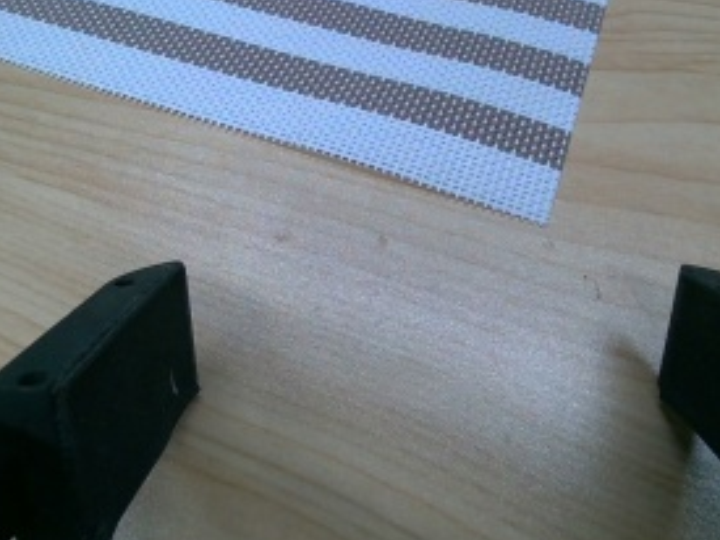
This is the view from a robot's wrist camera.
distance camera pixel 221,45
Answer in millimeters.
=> 140 millimeters
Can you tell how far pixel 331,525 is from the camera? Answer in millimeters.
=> 93 millimeters
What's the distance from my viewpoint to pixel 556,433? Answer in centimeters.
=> 9.8 centimeters
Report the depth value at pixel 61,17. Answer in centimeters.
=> 14.6 centimeters
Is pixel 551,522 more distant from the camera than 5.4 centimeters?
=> yes
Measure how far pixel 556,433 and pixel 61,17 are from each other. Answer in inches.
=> 6.0 inches
